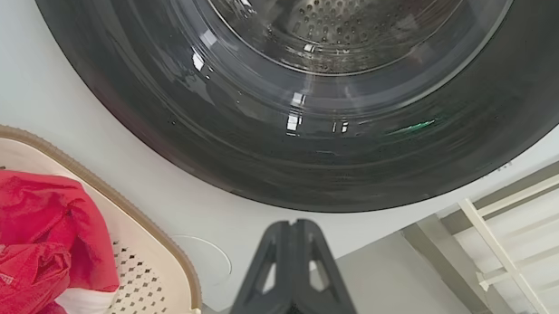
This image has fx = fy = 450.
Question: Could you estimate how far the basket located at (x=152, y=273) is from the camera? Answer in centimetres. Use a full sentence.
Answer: Relative to the camera, the basket located at (x=152, y=273) sits at a depth of 51.4 cm.

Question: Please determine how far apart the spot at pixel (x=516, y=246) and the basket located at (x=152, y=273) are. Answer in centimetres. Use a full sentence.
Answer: The distance separating the spot at pixel (x=516, y=246) and the basket located at (x=152, y=273) is roughly 166.9 cm.

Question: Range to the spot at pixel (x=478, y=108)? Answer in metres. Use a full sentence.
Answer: The spot at pixel (x=478, y=108) is at a depth of 0.382 m.

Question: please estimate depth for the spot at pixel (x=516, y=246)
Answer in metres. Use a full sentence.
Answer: Seen from the camera, the spot at pixel (x=516, y=246) lies at a depth of 1.734 m.

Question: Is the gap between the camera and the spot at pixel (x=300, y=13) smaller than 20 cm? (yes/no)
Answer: no

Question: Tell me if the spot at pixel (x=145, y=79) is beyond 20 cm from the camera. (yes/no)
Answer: yes

